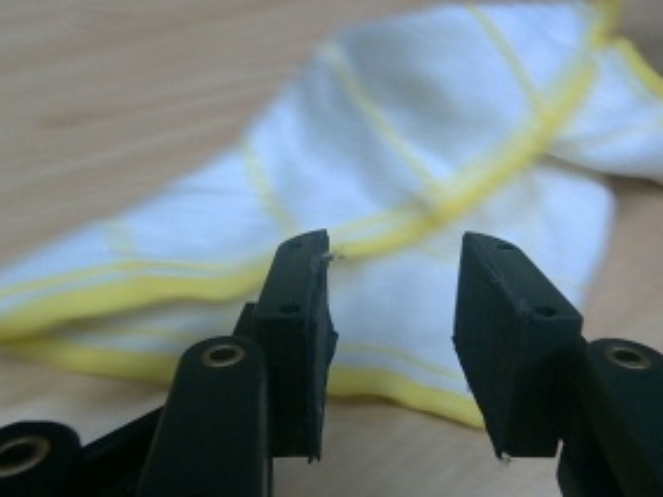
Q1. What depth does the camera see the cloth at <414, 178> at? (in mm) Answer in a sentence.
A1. Along the camera's viewing axis, the cloth at <414, 178> is 167 mm out.

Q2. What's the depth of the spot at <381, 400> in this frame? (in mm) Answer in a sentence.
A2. The spot at <381, 400> has a depth from the camera of 139 mm.

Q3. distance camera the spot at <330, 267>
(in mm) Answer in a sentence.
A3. The spot at <330, 267> has a depth from the camera of 160 mm.

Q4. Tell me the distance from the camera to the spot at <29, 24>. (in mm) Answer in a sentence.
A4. The depth of the spot at <29, 24> is 217 mm.

